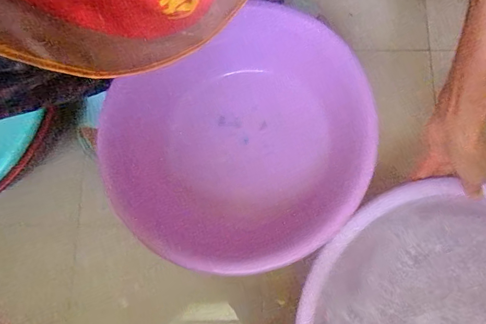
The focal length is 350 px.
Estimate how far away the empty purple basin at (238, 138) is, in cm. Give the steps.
Endpoints: (97, 138), (378, 138)
Physical size: about 41.9 cm
Size in pixels = 378 - 97 = 281 px
Depth = focal length * physical size / size in pixels = 350 * 41.9 / 281 = 52.2 cm
